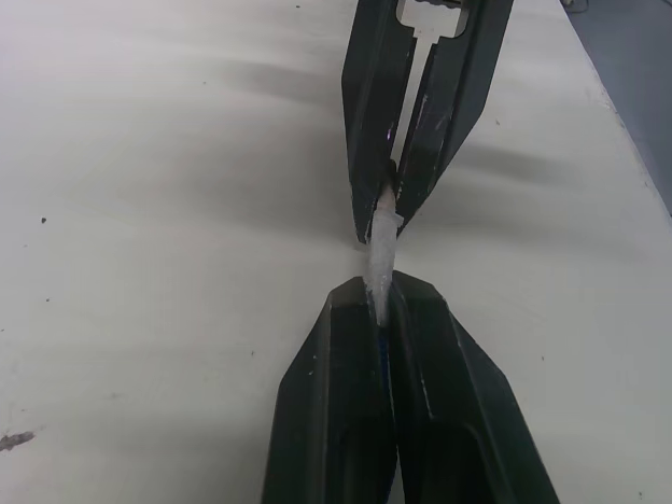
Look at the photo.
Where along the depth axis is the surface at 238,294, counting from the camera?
96 mm

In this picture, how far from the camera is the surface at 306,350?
72 mm

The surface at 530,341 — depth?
96 mm

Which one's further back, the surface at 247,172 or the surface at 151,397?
the surface at 247,172

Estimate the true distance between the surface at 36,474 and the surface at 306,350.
54 mm

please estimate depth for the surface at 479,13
93 mm

